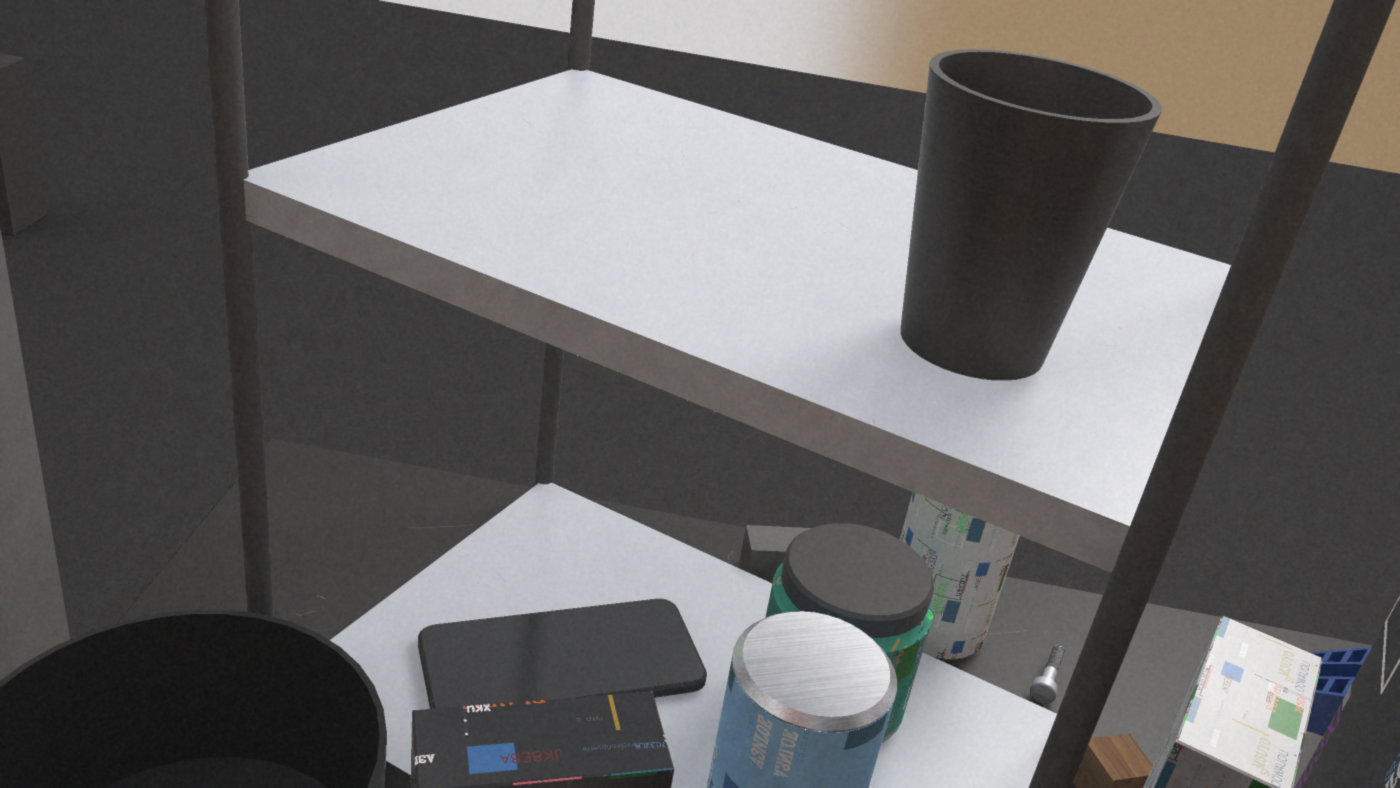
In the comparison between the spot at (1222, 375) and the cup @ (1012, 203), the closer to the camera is the spot at (1222, 375).
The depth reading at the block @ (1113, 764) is 64.6 cm.
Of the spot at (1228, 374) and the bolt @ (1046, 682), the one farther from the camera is the bolt @ (1046, 682).
